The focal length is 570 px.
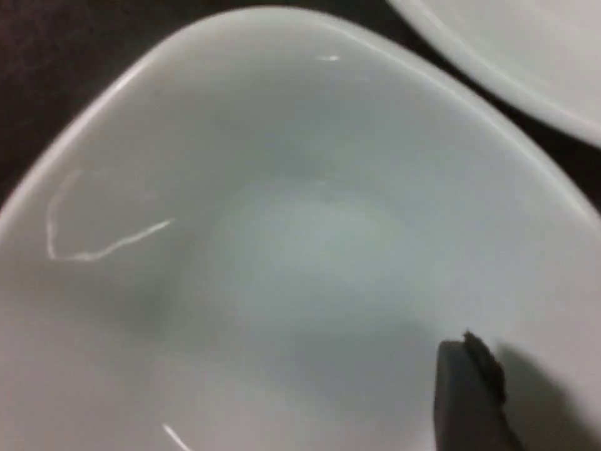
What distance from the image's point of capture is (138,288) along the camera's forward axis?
13.1 cm

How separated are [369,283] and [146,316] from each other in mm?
52

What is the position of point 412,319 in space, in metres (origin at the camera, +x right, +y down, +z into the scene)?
(0.025, 0.021, 0.126)

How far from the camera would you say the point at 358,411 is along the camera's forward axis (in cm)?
13.0

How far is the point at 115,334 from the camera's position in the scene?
5.12 inches

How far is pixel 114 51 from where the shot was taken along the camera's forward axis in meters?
0.143

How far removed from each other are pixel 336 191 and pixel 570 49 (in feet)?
0.190

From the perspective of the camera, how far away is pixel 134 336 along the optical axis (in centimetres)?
13.2

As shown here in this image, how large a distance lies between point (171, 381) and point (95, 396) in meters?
0.016

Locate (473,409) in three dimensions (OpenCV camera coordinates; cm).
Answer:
(2.6, 2.8, 8.4)

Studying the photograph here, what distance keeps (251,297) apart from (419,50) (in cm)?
6.9

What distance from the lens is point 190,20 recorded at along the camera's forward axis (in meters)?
0.140

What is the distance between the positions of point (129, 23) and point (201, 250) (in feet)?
0.191

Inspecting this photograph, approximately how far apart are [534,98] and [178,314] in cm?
9.0

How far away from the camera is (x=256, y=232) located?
13.2 cm

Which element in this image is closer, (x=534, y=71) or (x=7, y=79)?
(x=534, y=71)

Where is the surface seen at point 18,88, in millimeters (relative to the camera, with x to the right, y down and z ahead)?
(-70, -34, 147)

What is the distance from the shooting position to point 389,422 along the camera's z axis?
0.129 m

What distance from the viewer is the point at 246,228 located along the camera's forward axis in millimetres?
132

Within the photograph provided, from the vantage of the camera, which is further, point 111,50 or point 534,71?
point 111,50
